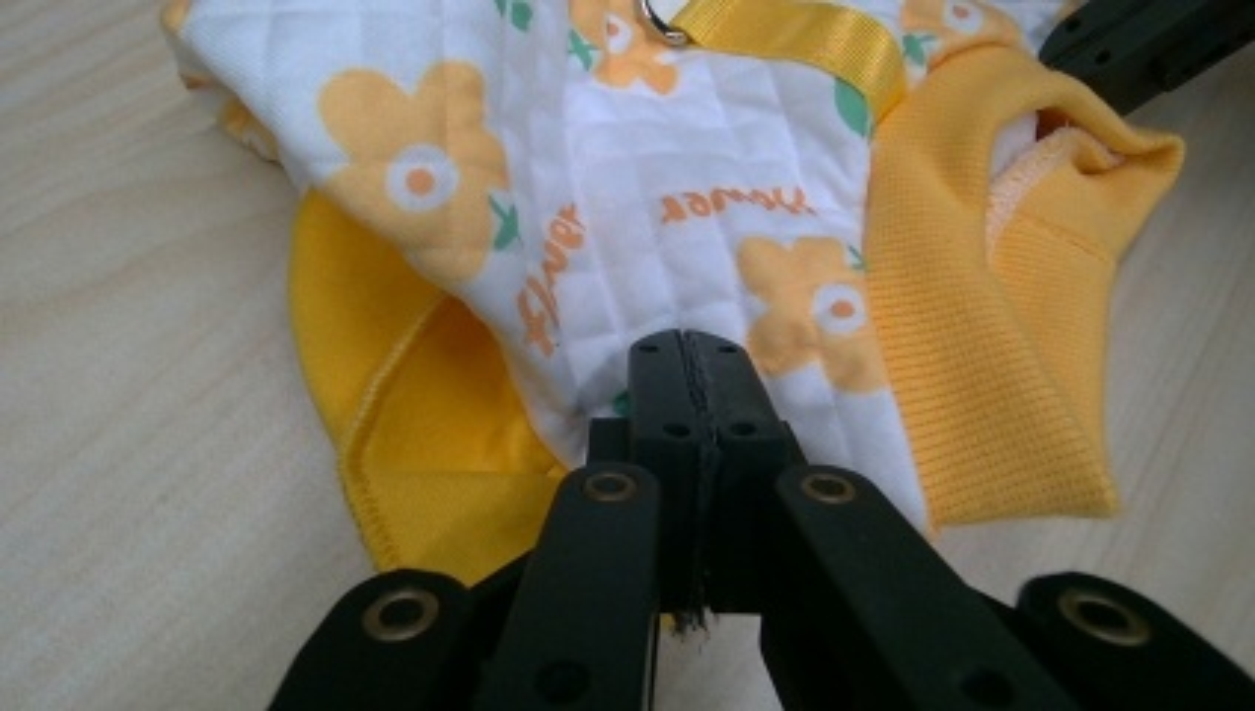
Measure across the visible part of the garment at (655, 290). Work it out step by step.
True span ≈ 12.8 cm
Edges: (294, 290), (1102, 290)
Span in the image = 1102 - 294 = 808 px
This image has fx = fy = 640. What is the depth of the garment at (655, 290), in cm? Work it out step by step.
Distance = focal length · true span / span in the image = 640 · 12.8 / 808 = 10.1 cm
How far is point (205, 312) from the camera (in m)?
0.115
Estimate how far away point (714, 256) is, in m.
0.097
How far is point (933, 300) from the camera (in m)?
0.090
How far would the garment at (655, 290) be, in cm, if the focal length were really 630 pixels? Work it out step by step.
Distance = focal length · true span / span in the image = 630 · 12.8 / 808 = 10.0 cm
